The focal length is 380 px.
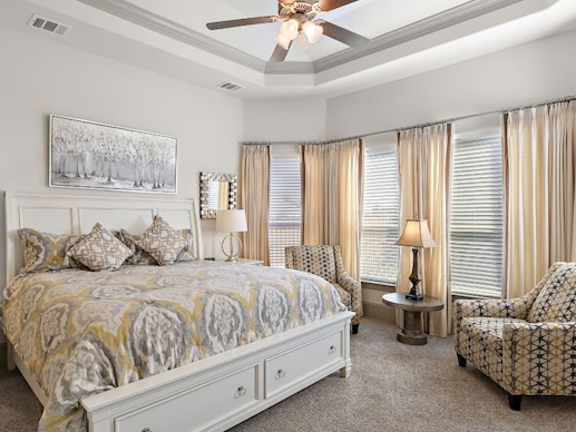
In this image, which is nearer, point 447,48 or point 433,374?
point 433,374

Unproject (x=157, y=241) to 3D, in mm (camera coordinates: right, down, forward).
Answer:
(-1357, 261, 3903)

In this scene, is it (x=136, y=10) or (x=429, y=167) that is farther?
(x=429, y=167)

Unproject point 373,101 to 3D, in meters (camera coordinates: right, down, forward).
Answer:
(1.14, -1.53, 5.25)

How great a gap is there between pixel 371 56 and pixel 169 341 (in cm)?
397

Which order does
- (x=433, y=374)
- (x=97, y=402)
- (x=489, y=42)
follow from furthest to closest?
(x=489, y=42) > (x=433, y=374) > (x=97, y=402)

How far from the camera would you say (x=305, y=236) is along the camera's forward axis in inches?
221

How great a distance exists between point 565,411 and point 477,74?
333 centimetres

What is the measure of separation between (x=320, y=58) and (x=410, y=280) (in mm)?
2991

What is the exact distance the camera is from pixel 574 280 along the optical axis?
3162mm

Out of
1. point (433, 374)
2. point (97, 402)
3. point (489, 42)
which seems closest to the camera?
point (97, 402)

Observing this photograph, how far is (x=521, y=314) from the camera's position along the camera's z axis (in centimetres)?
347

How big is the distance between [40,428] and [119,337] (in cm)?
49

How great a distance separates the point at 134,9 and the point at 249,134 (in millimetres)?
2388

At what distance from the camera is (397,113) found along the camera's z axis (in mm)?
5024

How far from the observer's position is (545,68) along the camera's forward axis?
396 cm

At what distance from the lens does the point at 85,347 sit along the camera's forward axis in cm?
180

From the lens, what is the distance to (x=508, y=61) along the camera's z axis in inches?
165

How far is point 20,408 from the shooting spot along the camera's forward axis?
8.39ft

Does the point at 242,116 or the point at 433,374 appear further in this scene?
the point at 242,116

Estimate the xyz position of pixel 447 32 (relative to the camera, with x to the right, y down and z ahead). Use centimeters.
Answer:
(160, -185, 402)

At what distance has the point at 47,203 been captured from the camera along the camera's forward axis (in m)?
3.61

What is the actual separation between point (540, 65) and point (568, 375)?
2919 millimetres
